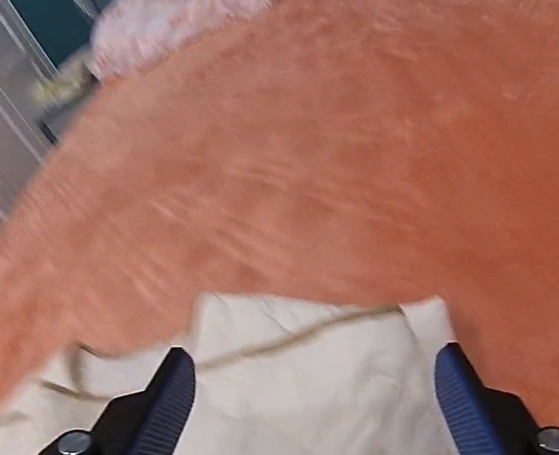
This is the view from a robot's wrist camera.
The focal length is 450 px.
(1) So is pixel 245,430 further from the camera than 4.7 in, would you say? Answer yes or no.
Solution: yes
(2) How much distance separates the camera from pixel 42,7?
Solution: ~70.5 in
(3) Work out which of pixel 97,120 and pixel 43,186 is closer to the camera.
Solution: pixel 43,186
